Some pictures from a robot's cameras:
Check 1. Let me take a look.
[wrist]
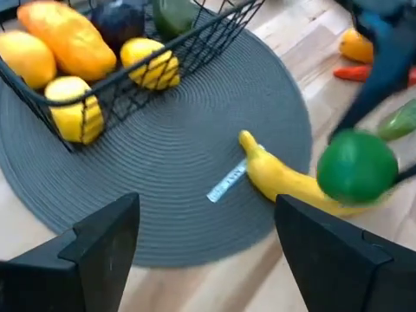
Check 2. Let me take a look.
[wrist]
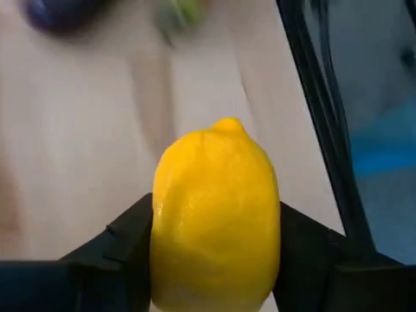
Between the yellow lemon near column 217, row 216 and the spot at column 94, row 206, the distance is 12 cm.
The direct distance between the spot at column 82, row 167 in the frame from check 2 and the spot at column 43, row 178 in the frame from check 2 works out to 2 cm.
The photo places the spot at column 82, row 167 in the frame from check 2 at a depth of 17 cm.
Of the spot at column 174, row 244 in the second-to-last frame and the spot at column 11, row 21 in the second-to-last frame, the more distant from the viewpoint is the spot at column 11, row 21 in the second-to-last frame.
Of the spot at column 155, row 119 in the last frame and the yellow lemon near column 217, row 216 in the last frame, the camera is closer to the yellow lemon near column 217, row 216 in the last frame.
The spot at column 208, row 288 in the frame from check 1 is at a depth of 25 cm.
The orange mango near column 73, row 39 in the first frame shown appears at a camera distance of 28 cm.
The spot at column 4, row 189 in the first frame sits 24 cm from the camera.
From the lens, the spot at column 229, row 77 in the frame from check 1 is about 37 cm away.
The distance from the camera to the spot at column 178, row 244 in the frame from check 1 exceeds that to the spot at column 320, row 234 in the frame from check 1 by 18 cm.
